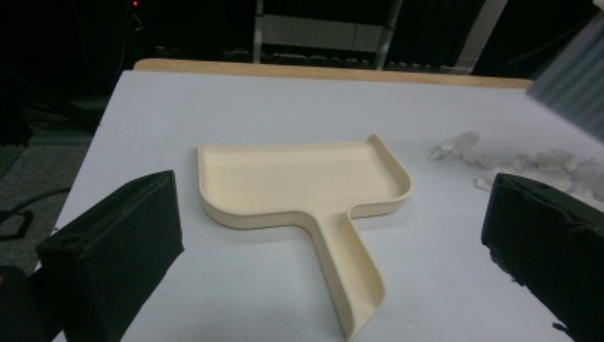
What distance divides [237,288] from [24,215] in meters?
1.088

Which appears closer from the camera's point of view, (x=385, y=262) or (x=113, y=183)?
(x=385, y=262)

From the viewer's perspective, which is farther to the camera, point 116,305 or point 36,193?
point 36,193

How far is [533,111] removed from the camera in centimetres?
47.9

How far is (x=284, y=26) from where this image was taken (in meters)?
1.660

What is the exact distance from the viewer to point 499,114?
17.66 inches

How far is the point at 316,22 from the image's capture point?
66.15 inches

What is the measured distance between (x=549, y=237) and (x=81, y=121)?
1.446 m

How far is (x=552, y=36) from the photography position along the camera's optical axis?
3.794 ft

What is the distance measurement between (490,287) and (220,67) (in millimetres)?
439

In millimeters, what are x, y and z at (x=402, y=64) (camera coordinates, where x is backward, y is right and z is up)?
(-2456, 798, 849)

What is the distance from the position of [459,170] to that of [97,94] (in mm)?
1480

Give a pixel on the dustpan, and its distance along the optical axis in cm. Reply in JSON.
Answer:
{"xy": [306, 185], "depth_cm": 26.2}

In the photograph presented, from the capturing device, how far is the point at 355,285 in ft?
0.640

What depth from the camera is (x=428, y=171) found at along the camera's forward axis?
12.10 inches

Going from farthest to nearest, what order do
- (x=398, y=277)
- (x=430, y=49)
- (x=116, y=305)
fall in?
1. (x=430, y=49)
2. (x=398, y=277)
3. (x=116, y=305)

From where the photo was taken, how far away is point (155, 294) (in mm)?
174

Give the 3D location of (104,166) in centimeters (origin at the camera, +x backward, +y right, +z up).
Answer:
(-24.9, -16.0, 0.4)
